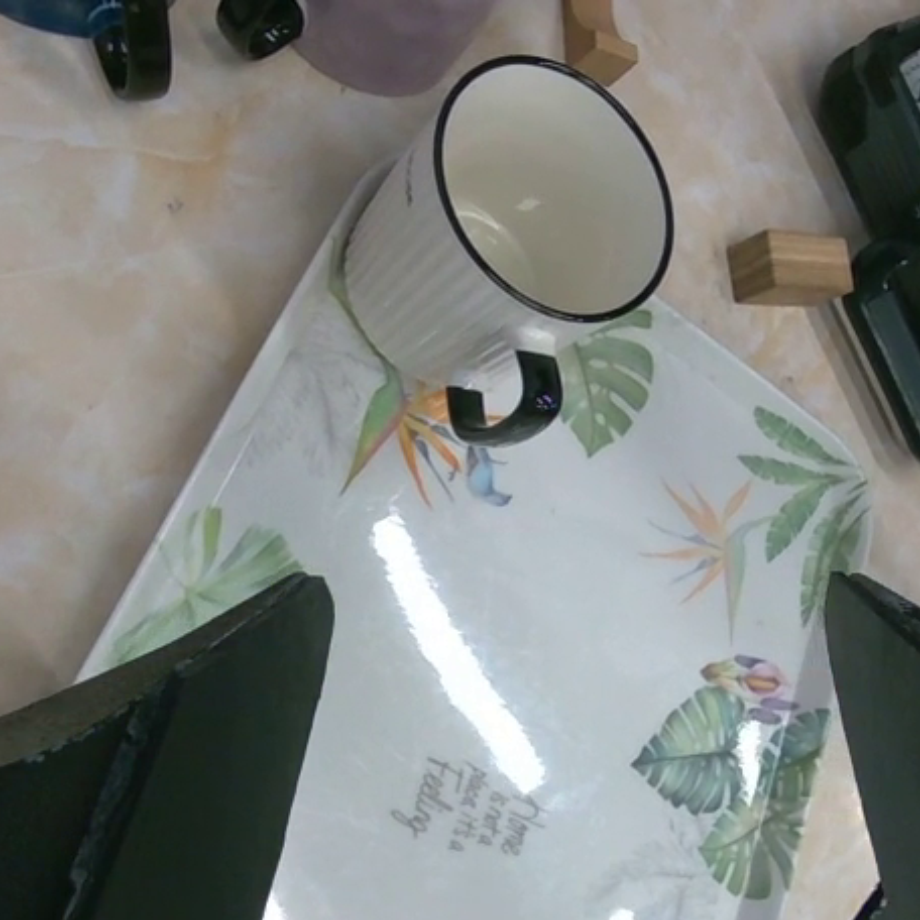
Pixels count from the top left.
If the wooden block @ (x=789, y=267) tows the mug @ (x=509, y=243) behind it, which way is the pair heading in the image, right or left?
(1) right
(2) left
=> 1
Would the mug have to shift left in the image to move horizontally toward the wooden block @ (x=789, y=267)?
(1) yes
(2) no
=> 2
